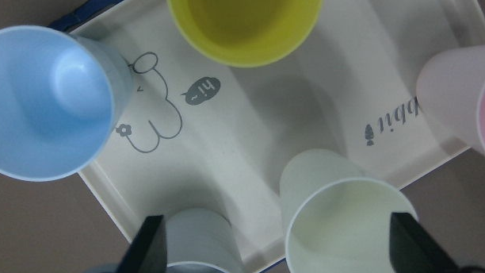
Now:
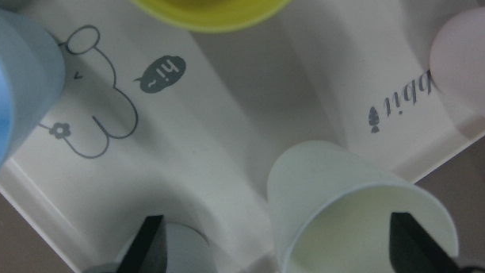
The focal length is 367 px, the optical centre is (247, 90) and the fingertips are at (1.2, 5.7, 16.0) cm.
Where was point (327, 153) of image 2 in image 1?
[326, 158]
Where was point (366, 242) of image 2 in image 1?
[354, 229]
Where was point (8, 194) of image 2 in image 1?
[85, 179]
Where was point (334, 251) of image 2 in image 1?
[328, 236]
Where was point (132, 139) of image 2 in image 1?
[177, 139]
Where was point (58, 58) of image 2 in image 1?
[128, 76]
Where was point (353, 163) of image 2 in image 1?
[344, 165]
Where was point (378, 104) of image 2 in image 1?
[373, 122]
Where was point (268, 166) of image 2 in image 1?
[281, 167]
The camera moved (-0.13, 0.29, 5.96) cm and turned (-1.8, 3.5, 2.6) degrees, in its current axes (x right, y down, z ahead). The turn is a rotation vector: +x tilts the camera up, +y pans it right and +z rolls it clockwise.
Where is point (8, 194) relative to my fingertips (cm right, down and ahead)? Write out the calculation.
Match in image 1: (85, 179)
Lens distortion: small
Without the rotation = (85, 179) rotated by (1.8, -3.5, -2.6) degrees = (63, 177)
Shift in x = 63 - 8 = 55 px
Pixels from centre = 63 - 247 = -184 px
Depth = (focal length * move right - pixels from centre * move ahead) / shift = (367 * (-0.13) - (-184) * 5.96) / 55 = (-47.71 - (-1096.64)) / 55 = 1048.93 / 55 = 19.1 cm
Right of the camera = (x - centre x) * depth / focal length = (8 - 247) * 19.1 / 367 = -12.4 cm
Down from the camera = (y - centre y) * depth / focal length = (194 - 90) * 19.1 / 367 = 5.4 cm
From the fingertips = (right, down, depth) - fingertips = (-12.4, 5.4, 19.1) - (1.2, 5.7, 16.0) = (-13.6, -0.3, 3.1) cm
Between the fingers? no
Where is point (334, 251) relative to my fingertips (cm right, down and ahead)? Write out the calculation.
Match in image 1: (328, 236)
Lens distortion: small
Without the rotation = (328, 236) rotated by (1.8, -3.5, -2.6) degrees = (310, 218)
Shift in y = 218 - 251 = -33 px
Pixels from centre = 218 - 90 = 128 px
Depth = (focal length * move down - pixels from centre * move ahead) / shift = (367 * 0.29 - 128 * 5.96) / (-33) = (106.43 - 762.88) / (-33) = -656.45 / (-33) = 19.9 cm
Right of the camera = (x - centre x) * depth / focal length = (334 - 247) * 19.9 / 367 = 4.7 cm
Down from the camera = (y - centre y) * depth / focal length = (251 - 90) * 19.9 / 367 = 8.7 cm
From the fingertips = (right, down, depth) - fingertips = (4.7, 8.7, 19.9) - (1.2, 5.7, 16.0) = (3.5, 3.0, 3.9) cm
Between the fingers? no
